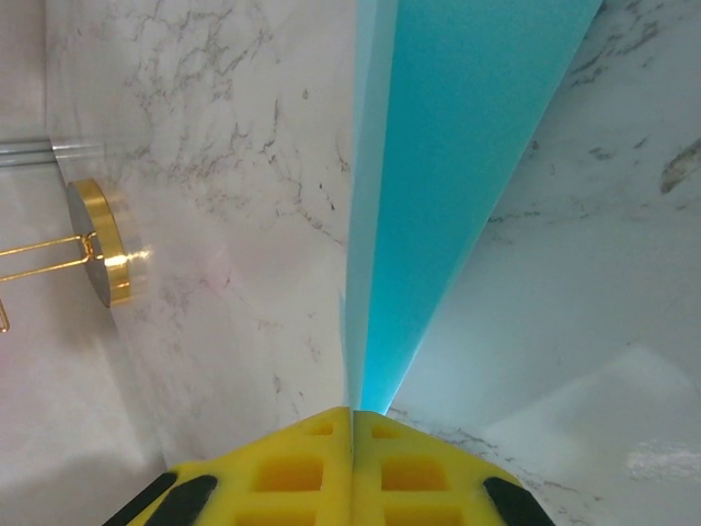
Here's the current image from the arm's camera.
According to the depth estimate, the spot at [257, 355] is 0.268 m from the camera.
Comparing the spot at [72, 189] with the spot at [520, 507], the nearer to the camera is the spot at [520, 507].
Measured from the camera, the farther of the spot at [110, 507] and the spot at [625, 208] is the spot at [110, 507].
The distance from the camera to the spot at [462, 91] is 0.108 m.
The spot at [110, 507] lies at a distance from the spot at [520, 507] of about 0.744 m.
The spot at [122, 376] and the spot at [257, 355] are 0.521 m apart.
